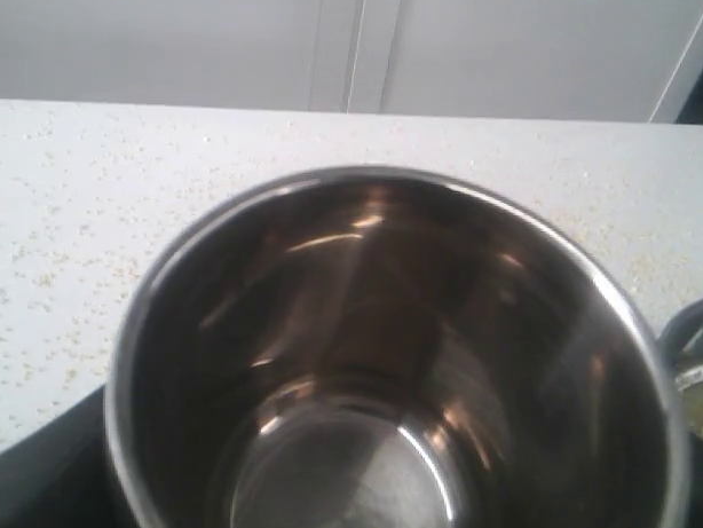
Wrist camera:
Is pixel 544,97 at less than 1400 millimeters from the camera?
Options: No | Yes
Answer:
Yes
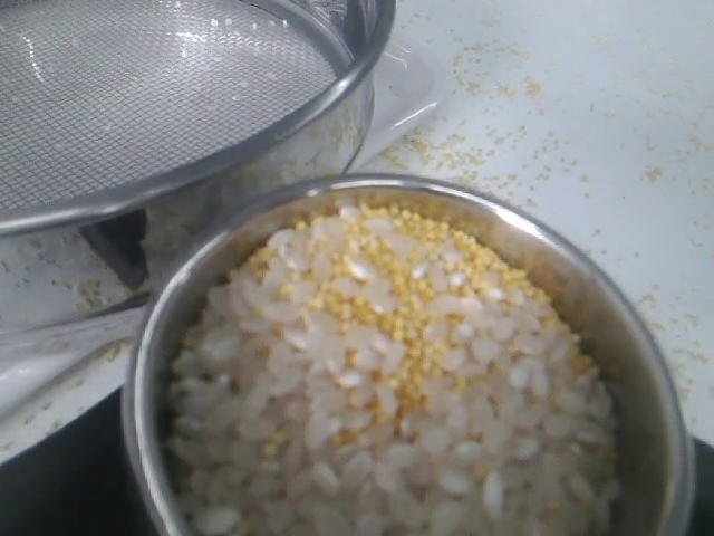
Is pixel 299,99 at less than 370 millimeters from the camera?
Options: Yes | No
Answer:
Yes
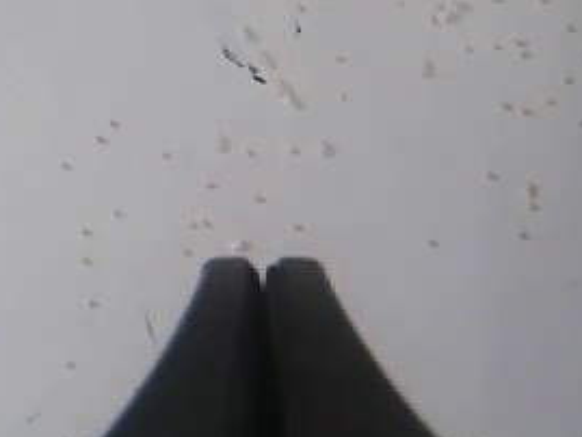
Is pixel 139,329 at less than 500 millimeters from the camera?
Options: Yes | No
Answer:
Yes
